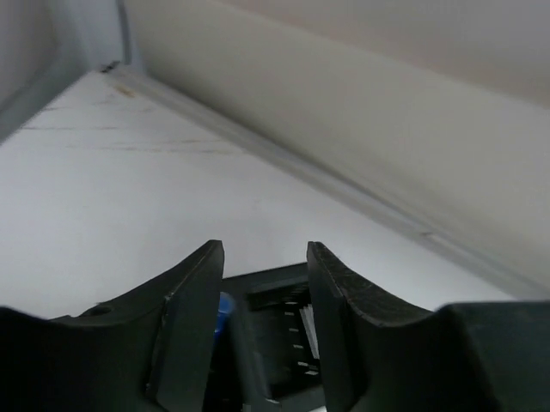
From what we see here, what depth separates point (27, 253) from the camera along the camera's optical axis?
349mm

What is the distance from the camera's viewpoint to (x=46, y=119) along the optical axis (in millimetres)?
421

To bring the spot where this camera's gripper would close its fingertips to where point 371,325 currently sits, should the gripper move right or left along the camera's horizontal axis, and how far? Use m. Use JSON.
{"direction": "right", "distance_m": 0.021}

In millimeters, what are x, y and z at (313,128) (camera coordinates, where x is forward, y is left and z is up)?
(453, -48, 111)

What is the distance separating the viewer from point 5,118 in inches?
18.77

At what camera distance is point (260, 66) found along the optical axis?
0.41 metres

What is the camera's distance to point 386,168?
45.1 centimetres

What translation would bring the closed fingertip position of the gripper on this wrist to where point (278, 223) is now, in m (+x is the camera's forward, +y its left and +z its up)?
(0.291, -0.007, 0.000)

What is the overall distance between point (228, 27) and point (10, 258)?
0.35 metres

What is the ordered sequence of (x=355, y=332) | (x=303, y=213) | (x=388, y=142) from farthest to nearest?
1. (x=303, y=213)
2. (x=388, y=142)
3. (x=355, y=332)

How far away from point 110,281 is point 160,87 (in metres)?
0.29

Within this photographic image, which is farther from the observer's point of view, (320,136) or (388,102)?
(320,136)

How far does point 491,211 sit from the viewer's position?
16.96 inches

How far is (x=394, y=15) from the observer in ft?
1.01

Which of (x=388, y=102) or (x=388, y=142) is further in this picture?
(x=388, y=142)

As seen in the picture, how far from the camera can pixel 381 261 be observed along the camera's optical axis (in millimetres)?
456

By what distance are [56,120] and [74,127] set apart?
2.4cm

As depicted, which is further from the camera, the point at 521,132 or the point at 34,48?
the point at 34,48

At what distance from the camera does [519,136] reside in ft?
1.10

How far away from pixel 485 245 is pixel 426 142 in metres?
0.21

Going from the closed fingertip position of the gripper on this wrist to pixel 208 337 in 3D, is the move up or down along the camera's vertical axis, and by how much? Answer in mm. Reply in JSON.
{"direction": "down", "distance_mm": 30}

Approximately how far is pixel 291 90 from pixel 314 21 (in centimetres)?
9.2

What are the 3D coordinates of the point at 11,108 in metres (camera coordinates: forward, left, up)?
(0.482, 0.385, 0.148)

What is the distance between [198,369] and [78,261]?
0.32m

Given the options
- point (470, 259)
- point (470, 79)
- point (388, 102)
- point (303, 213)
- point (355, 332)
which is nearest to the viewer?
point (355, 332)

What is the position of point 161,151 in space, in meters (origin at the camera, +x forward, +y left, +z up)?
(0.443, 0.153, 0.079)

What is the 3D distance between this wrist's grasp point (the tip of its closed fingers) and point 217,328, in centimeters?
13.0
